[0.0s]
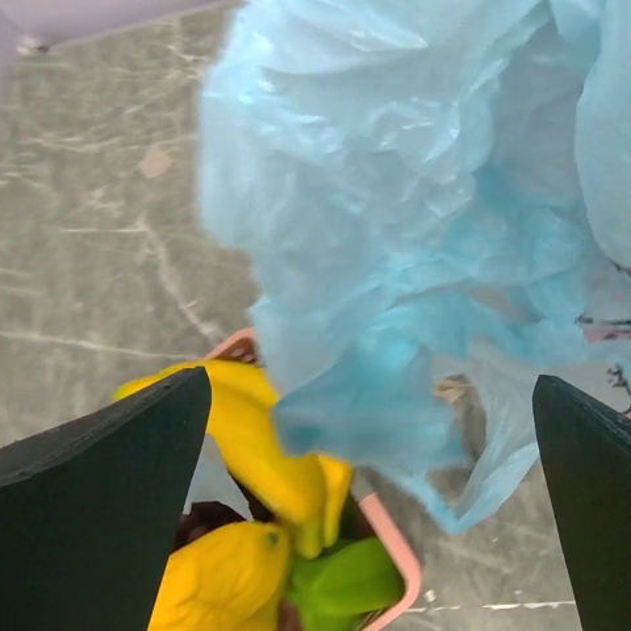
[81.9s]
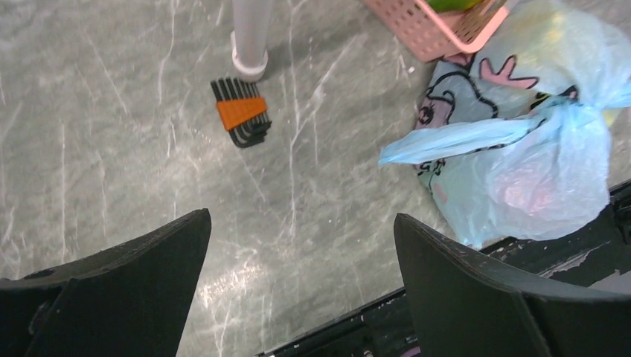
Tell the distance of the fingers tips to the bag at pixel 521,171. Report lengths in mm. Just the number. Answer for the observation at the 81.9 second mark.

238

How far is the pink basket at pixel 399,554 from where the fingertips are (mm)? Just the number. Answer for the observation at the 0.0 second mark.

219

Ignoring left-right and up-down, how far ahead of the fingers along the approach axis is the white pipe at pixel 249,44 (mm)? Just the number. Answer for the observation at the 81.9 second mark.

164

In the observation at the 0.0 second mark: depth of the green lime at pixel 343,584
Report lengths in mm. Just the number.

313

